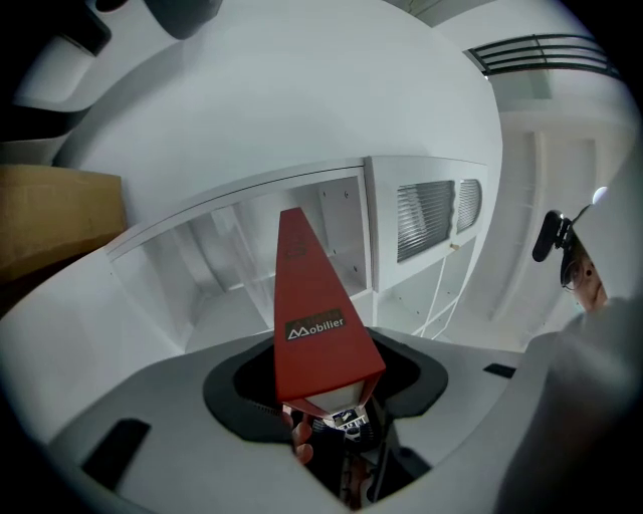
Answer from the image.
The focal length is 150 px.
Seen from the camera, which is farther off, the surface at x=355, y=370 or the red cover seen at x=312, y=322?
The red cover seen at x=312, y=322

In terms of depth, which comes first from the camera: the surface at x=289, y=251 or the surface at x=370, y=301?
The surface at x=289, y=251

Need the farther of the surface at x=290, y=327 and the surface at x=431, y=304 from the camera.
The surface at x=431, y=304

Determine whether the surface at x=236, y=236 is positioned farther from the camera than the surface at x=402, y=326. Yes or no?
No

